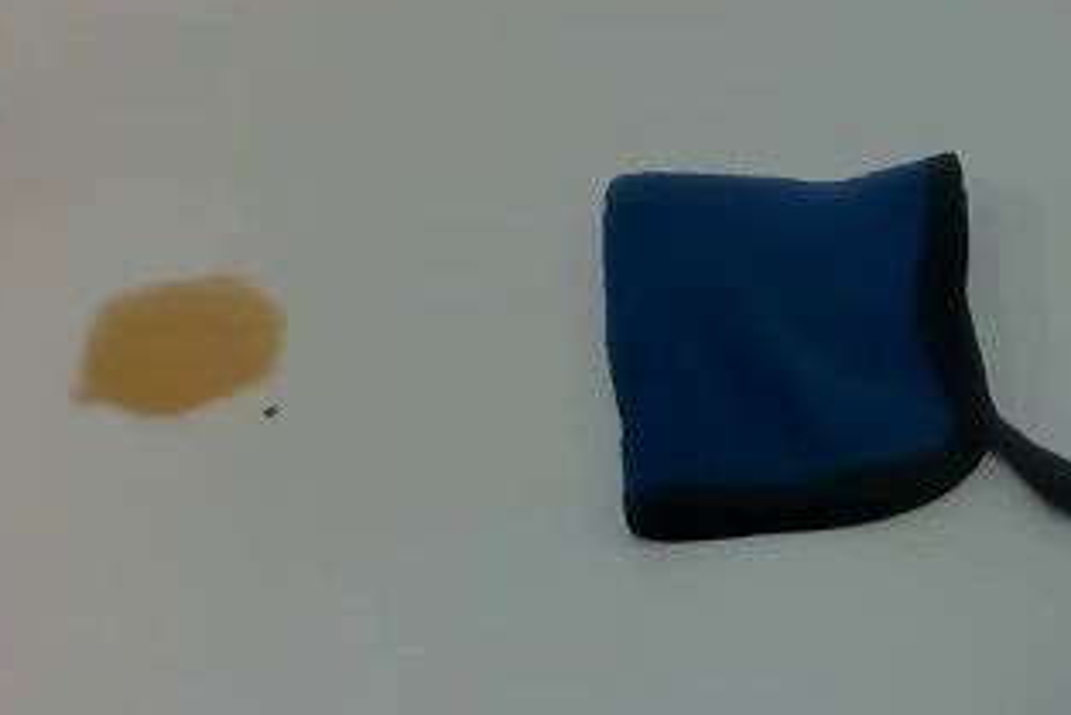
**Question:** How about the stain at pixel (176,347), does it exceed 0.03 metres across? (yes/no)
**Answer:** Yes.

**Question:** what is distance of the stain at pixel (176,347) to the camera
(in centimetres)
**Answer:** 60.9 centimetres.

